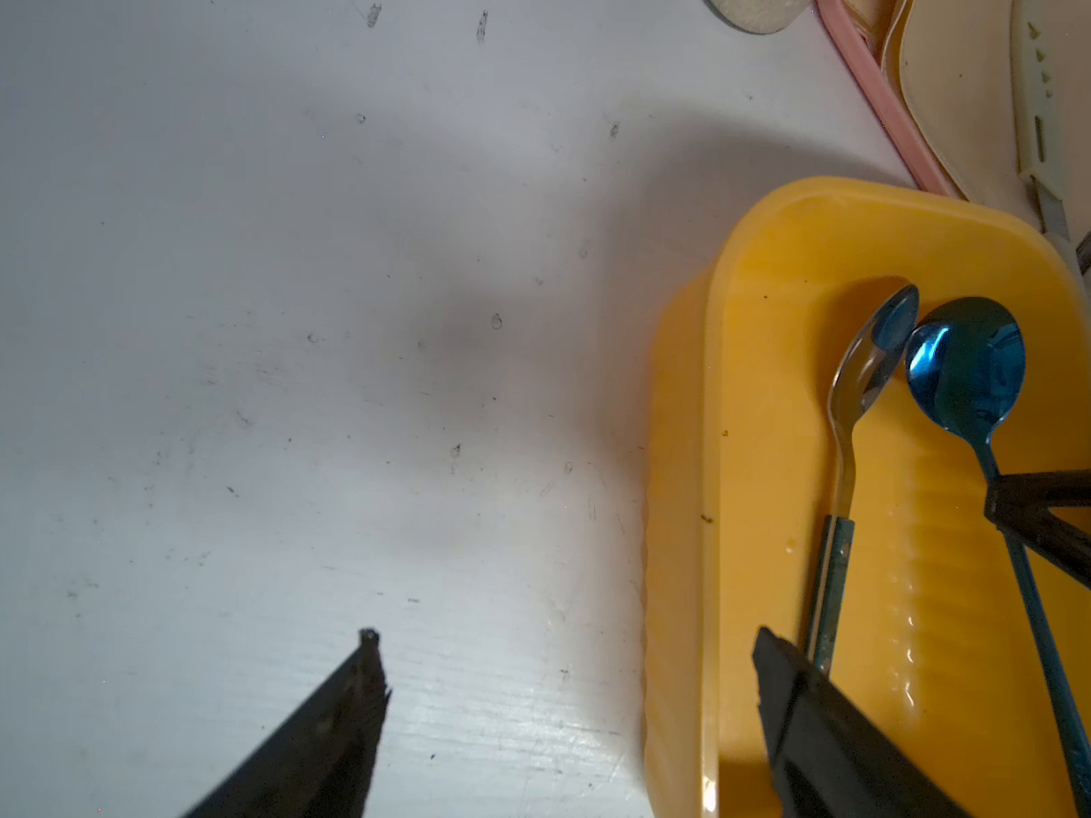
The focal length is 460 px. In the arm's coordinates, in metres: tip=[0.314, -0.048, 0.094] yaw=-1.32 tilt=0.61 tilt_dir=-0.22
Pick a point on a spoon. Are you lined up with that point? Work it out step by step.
Spoon: pixel (966, 345)
Spot straight below the gripper: (503, 554)
Gap right in the image ≈ 0.177 m
Gap up in the image ≈ 0.074 m
Image right, in the arm's axes = (cos(yaw), sin(yaw)) = (cos(-1.32), sin(-1.32)) = (0.248, -0.969)
Image up, in the arm's axes = (-sin(yaw), cos(yaw)) = (0.969, 0.248)
Move = gap right × image right + gap up × image up = 0.177 × (0.248, -0.969) + 0.074 × (0.969, 0.248) = (0.116, -0.153) m
Target = tip + move = (0.314, -0.048) + (0.116, -0.153) = (0.430, -0.201) m
Distance to move = √(0.116² + (-0.153)²) = 0.192 m
Lined up (within 0.02 m)? 0.192 ≥ 0.02, so no
